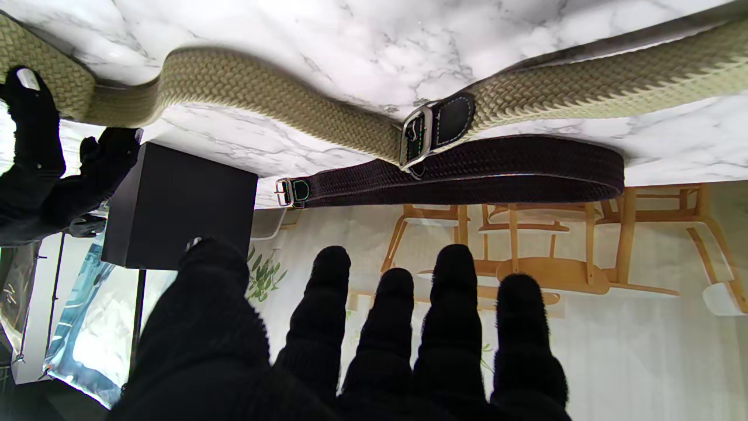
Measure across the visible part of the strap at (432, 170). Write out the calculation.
Real span ≈ 33.0 cm
Edge pixels: (317, 173), (623, 167)
Span in the image = √((623 - 317)² + (173 - 167)²) = 306 px
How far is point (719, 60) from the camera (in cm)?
13.0
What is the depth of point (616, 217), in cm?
55.9
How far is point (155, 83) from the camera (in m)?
0.23
